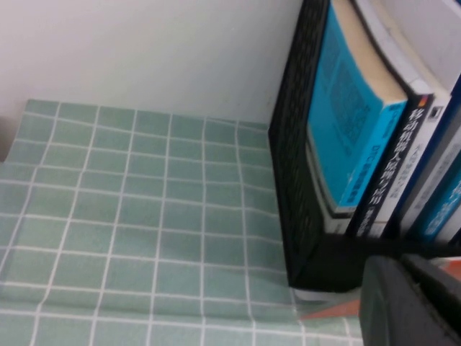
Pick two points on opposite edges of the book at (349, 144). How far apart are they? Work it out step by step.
Physical size ≈ 15.7 cm
Opposite edges: (336, 217), (370, 41)
Size in pixels = sqrt((370 - 336)^2 + (217 - 41)^2) = 179 px
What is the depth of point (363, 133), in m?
0.346
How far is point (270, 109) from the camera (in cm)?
70.3
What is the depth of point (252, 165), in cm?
64.8
